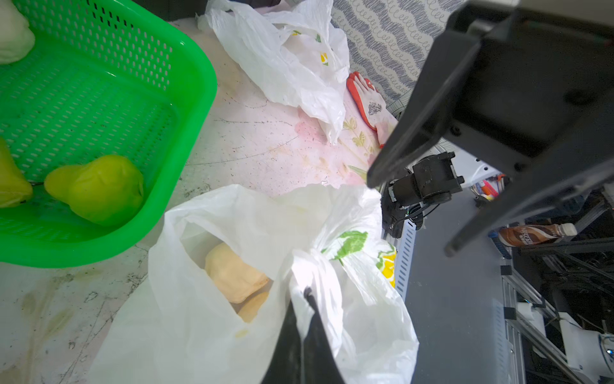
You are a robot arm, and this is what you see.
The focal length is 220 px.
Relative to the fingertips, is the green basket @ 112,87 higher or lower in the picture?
The green basket @ 112,87 is higher in the picture.
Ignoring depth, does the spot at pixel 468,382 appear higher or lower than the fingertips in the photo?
The spot at pixel 468,382 is lower in the photo.
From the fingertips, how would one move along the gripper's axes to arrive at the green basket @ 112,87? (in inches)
For the tool tip to get to the green basket @ 112,87, move it 10.3 inches to the left, 2.7 inches up and 10.2 inches forward.
